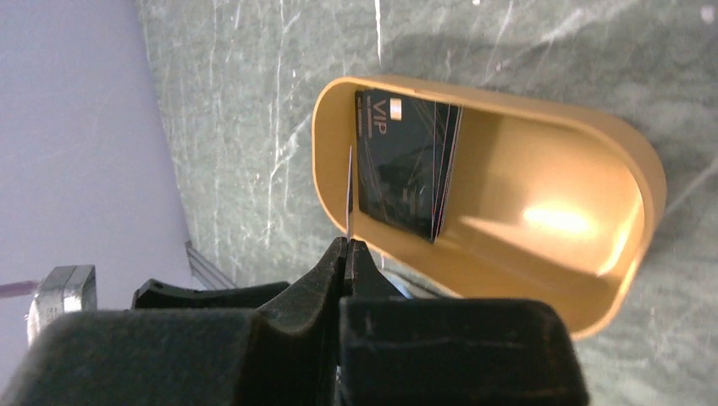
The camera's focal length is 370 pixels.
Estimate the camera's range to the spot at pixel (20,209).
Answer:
523 millimeters
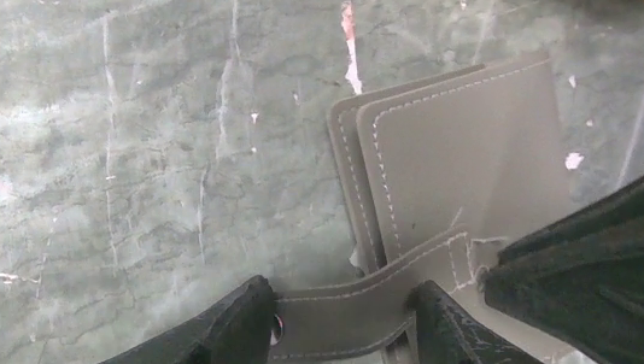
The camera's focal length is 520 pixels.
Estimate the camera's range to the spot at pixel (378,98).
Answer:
159 millimeters
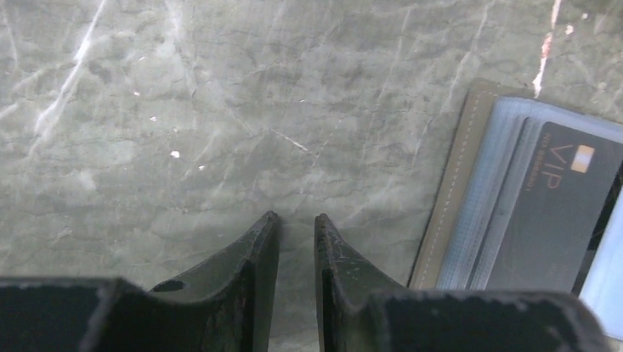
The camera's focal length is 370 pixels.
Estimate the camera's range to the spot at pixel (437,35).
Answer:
150 millimeters
